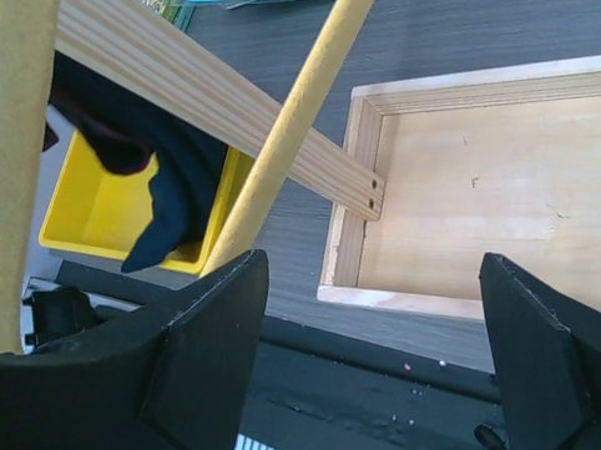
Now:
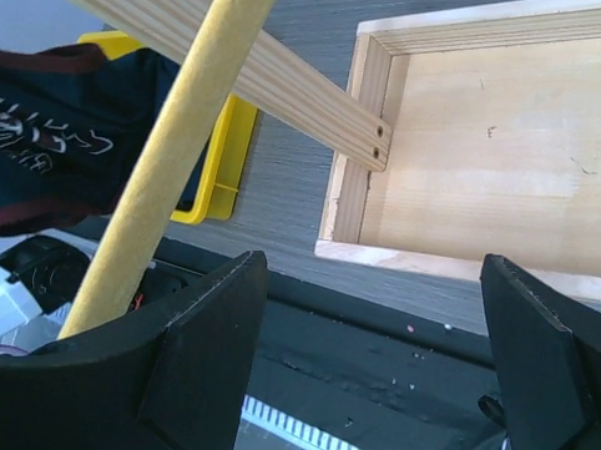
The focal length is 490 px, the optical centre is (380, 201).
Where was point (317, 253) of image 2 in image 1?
[319, 298]
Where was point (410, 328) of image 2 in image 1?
[408, 366]
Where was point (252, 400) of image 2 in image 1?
[256, 444]
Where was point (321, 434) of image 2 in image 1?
out of view
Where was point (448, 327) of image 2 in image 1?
[443, 363]
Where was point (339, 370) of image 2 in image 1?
[341, 410]
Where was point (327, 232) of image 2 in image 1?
[328, 277]
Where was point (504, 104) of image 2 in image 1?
[485, 157]
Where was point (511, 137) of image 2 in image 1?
[493, 187]
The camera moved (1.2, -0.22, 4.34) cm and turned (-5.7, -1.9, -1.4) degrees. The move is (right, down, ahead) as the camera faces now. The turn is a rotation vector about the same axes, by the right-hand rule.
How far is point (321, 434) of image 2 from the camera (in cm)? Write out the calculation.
Same point in image 1: out of view, so can't triangulate
Estimated depth ≈ 46.6 cm
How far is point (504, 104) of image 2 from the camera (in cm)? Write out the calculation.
Same point in image 1: (485, 157)
Lens distortion: small
With the camera's turn undone = (485, 157) rotated by (5.7, 1.9, 1.4) degrees = (505, 110)
Shift in y = 110 − 104 = 6 px, too small to triangulate
Estimated depth ≈ 44.4 cm
